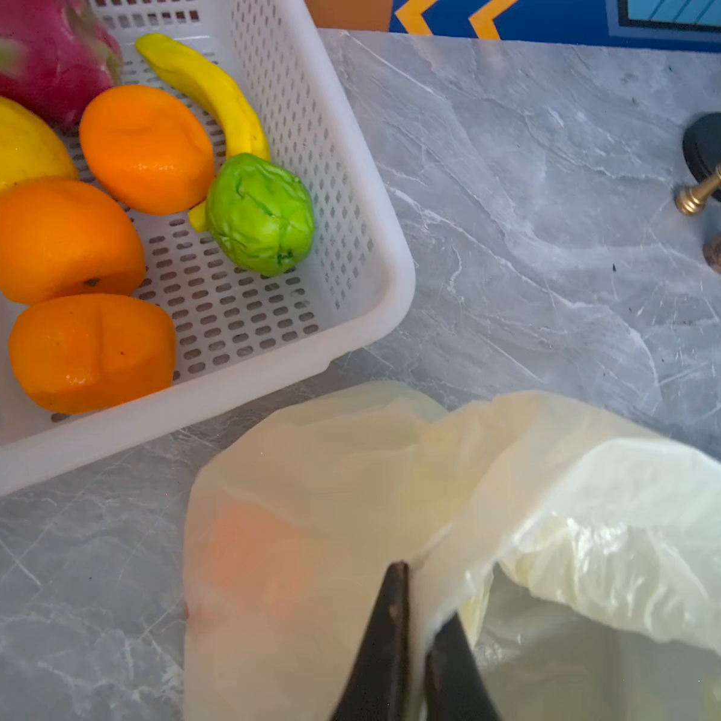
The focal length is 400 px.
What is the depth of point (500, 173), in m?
0.39
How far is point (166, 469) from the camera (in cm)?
25.8
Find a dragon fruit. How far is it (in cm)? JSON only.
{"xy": [34, 51], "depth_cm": 24.3}
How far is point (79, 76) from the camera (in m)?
0.27
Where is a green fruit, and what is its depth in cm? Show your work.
Location: (258, 206)
Endpoints: (238, 265), (283, 169)
Apparent size = √((283 - 238)² + (265 - 169)²) = 106 px
Real size ≈ 6.4 cm
Depth = focal length × real size / apparent size = 400 × 6.4 / 106 = 24.2 cm
